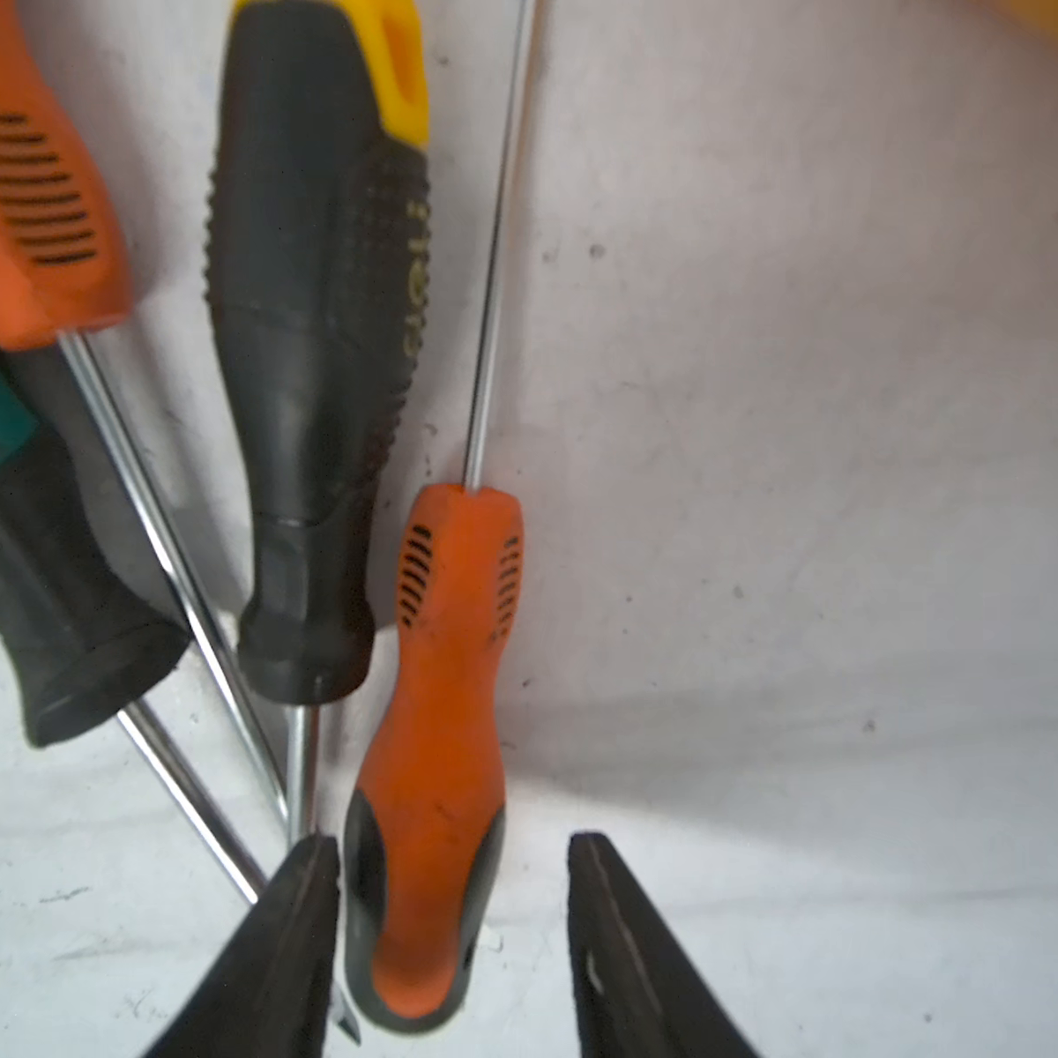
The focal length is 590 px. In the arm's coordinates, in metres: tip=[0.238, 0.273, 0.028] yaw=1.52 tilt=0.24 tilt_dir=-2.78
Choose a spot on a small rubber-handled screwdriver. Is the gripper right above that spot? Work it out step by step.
Small rubber-handled screwdriver: at (434, 778)
Where the gripper would land: (458, 867)
Gap right in the image ≈ -0.003 m
Gap up in the image ≈ 0.019 m
Image right, in the arm's axes = (cos(yaw), sin(yaw)) = (cos(1.52), sin(1.52)) = (0.051, 0.999)
Image up, in the arm's axes = (-sin(yaw), cos(yaw)) = (-0.999, 0.051)
Move = gap right × image right + gap up × image up = -0.003 × (0.051, 0.999) + 0.019 × (-0.999, 0.051) = (-0.019, -0.002) m
Target = tip + move = (0.238, 0.273) + (-0.019, -0.002) = (0.219, 0.271) m
Distance to move = √((-0.019)² + (-0.002)²) = 0.019 m
Lined up (within 0.02 m)? 0.019 < 0.02, so yes
